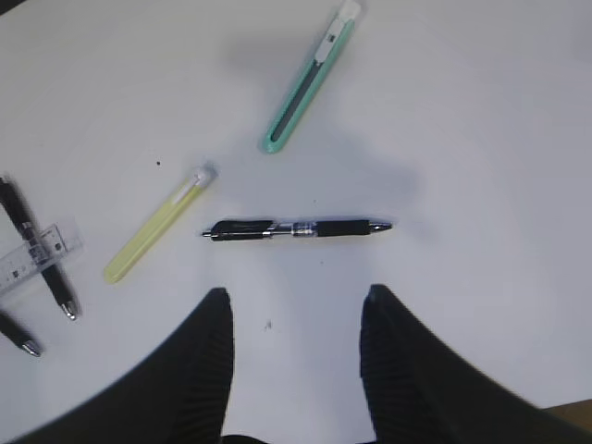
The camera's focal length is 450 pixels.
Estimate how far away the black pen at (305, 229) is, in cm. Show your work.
Real size ≈ 14.5 cm
Edge pixels: (205, 230), (390, 229)
Apparent size = sqrt((390 - 205)^2 + (230 - 229)^2) = 185 px
Depth = focal length * real size / apparent size = 450 * 14.5 / 185 = 35.3 cm
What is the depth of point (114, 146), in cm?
38.8
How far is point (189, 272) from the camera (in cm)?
36.6
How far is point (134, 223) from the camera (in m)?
0.381
